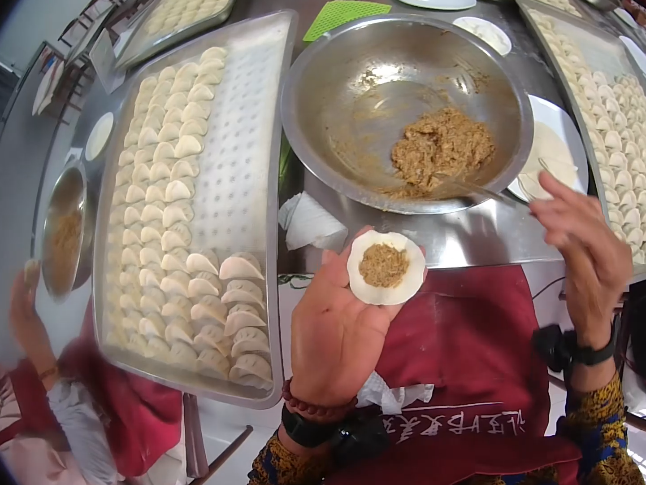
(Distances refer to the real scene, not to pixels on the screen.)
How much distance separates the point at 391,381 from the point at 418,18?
0.48 meters

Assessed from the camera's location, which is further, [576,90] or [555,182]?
[576,90]

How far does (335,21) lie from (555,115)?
1.351ft

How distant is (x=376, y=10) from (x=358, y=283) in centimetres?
49.0

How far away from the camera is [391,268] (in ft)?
0.80

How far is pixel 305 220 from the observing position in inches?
12.49

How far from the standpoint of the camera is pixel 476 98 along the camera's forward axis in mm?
298

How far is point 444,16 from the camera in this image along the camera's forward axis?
35.7 centimetres

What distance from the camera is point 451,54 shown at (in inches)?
11.27

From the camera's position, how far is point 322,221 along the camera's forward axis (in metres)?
0.32

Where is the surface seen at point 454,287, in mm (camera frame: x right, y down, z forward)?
(208, 73, 398)

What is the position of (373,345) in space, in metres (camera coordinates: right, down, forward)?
(0.041, 0.088, 0.219)

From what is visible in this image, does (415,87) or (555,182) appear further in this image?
(415,87)

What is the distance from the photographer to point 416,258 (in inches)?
9.53

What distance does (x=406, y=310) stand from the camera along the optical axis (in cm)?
38.5

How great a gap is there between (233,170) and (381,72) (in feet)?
0.84

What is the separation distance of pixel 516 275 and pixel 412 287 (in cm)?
28.3

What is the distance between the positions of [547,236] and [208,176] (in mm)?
412

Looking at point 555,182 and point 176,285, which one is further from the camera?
point 176,285

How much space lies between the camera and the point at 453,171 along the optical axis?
0.31 meters

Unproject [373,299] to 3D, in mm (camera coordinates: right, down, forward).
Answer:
(44, 51, 239)
